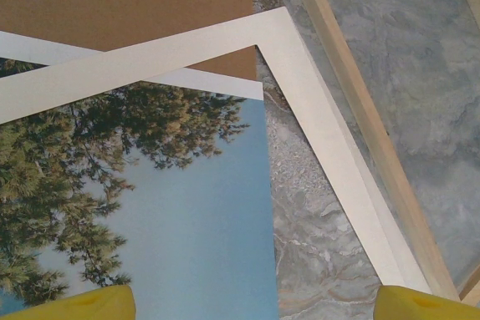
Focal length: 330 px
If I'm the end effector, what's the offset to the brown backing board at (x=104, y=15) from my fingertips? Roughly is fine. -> It needs 102 mm left, 78 mm up and 176 mm forward.
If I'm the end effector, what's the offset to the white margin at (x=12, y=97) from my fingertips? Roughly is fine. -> It needs 138 mm left, 35 mm up and 117 mm forward.
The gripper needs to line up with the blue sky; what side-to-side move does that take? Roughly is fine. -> For the blue sky: 37 mm left.
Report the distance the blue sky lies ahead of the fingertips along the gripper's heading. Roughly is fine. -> Looks like 104 mm.
